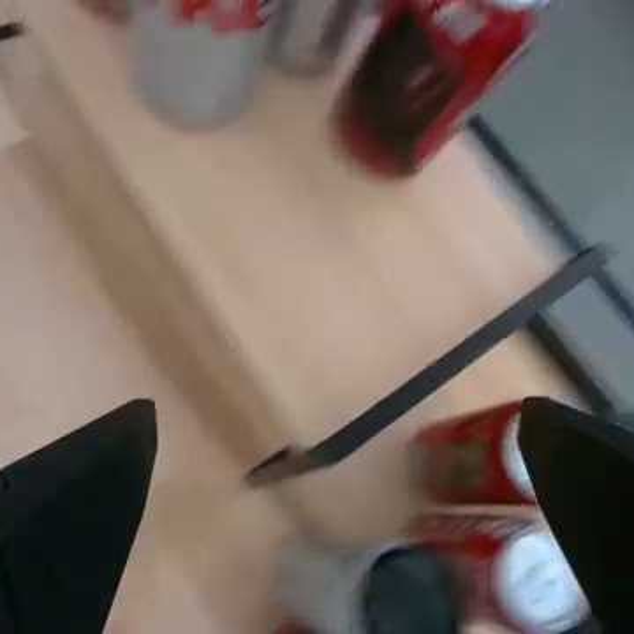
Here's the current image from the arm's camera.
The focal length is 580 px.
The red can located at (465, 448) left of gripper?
Nope
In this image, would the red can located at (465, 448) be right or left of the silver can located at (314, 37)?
Right
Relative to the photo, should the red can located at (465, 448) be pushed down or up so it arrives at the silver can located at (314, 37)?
Up
